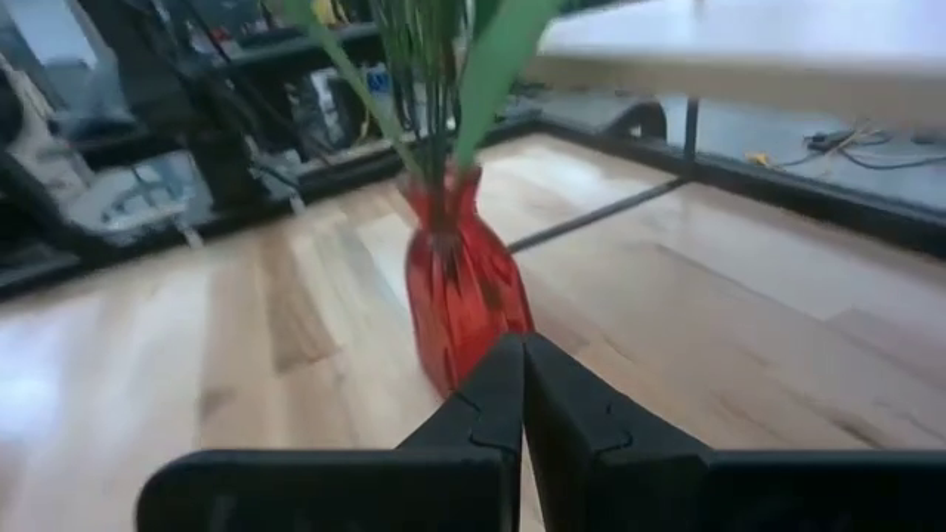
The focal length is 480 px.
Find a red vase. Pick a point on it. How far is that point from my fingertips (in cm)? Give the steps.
Where the fingertips would meet: pixel (520, 350), depth: about 10.9 cm
Red vase: pixel (464, 281), depth: about 21.7 cm
Forward = object depth - fingertip depth = 21.7 - 10.9 = 10.8 cm
Right of the fingertips: about -1.5 cm
Down from the fingertips: about -1.3 cm
Straight-line distance = sqrt(forward^2 + right^2 + down^2) = sqrt(10.8^2 + (-1.5)^2 + (-1.3)^2) = 11.0 cm
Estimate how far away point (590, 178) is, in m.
0.463
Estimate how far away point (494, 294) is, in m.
0.222
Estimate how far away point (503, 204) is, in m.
0.443
